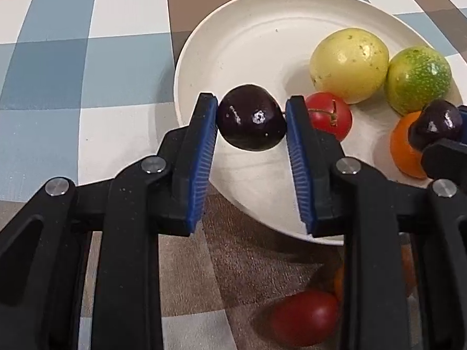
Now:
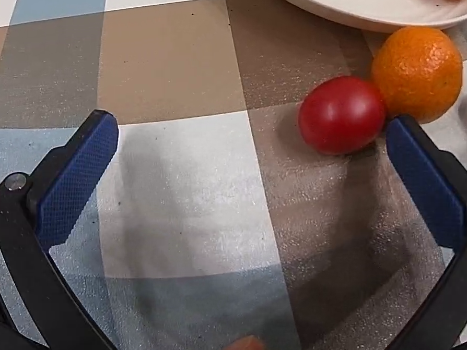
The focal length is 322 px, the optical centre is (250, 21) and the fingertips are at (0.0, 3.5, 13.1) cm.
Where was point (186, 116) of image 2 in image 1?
[170, 315]
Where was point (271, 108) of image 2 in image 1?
[246, 306]
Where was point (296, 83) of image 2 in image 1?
[268, 282]
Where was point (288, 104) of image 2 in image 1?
[262, 302]
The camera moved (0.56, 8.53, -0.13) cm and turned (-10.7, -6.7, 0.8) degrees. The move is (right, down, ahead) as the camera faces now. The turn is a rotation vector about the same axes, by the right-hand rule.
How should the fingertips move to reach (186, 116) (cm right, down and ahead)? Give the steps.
Match in image 1: (170, 315)
Lens distortion: too large to triangulate
Estimated depth ≈ 14.2 cm
Right of the camera ≈ -3.0 cm
Down from the camera ≈ 4.4 cm
From the fingertips = (right, down, depth) - fingertips = (-3.0, 4.4, 14.2) - (0.0, 3.5, 13.1) = (-3.0, 0.9, 1.1) cm
Between the fingers? maybe
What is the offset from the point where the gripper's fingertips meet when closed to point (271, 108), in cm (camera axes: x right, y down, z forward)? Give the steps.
Match in image 1: (246, 306)
Lens distortion: too large to triangulate
Estimated depth ≈ 14.6 cm
Right of the camera ≈ 1.0 cm
Down from the camera ≈ 4.1 cm
From the fingertips = (right, down, depth) - fingertips = (1.0, 4.1, 14.6) - (0.0, 3.5, 13.1) = (1.0, 0.6, 1.5) cm
Between the fingers? maybe
